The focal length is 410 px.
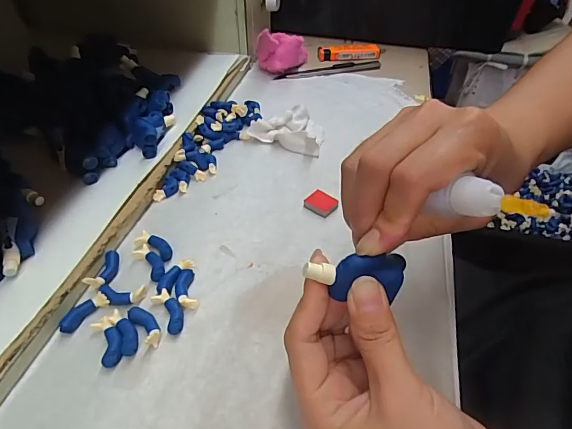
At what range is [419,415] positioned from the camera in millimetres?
157

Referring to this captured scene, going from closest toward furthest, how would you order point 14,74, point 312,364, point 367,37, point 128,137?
point 312,364, point 128,137, point 14,74, point 367,37

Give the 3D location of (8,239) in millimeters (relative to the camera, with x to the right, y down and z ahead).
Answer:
(-171, 16, 257)

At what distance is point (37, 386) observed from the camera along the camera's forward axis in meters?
0.219

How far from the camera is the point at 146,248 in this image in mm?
282

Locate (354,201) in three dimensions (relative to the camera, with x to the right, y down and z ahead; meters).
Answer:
(0.031, -0.006, 0.184)

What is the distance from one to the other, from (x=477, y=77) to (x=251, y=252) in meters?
1.167

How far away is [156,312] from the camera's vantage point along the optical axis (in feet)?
0.836

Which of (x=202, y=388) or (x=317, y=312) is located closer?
(x=317, y=312)

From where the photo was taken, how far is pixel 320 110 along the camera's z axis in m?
0.440

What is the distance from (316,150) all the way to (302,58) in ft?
0.642

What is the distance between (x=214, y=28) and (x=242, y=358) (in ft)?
1.302

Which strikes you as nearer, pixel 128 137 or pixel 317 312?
pixel 317 312

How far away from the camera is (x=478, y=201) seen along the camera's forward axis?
0.540 feet

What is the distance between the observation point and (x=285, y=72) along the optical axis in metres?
0.494

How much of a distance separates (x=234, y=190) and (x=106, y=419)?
7.33 inches

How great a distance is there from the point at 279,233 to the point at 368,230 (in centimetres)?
12.9

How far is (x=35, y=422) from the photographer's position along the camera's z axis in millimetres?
207

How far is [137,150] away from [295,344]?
0.237 meters

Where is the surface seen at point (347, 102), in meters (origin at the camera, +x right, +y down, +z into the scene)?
(0.068, -0.123, 0.455)

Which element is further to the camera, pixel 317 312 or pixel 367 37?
pixel 367 37

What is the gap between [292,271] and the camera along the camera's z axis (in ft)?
0.917

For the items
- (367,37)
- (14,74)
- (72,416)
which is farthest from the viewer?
(367,37)
